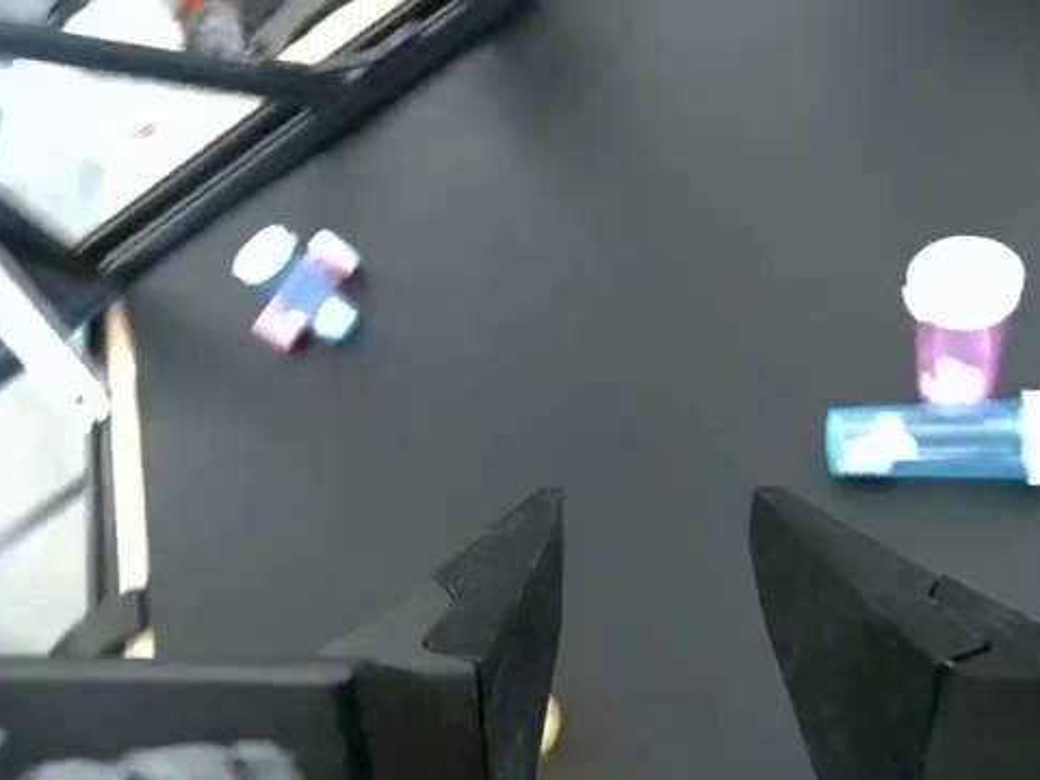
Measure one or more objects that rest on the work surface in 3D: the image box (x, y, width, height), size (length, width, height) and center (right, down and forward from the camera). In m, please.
small pink bottle: [903, 236, 122, 167], [0.027, 0.023, 0.061], [0.129, -0.014, 0.195] m

